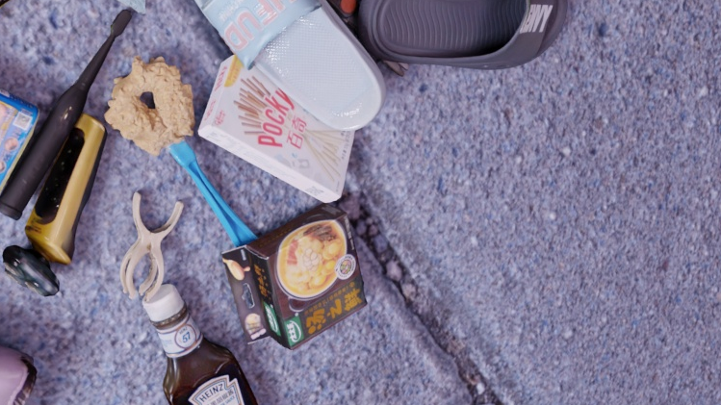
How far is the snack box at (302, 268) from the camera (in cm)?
89.3
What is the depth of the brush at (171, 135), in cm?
85.3
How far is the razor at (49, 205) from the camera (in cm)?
79.8
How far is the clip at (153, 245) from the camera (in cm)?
84.7
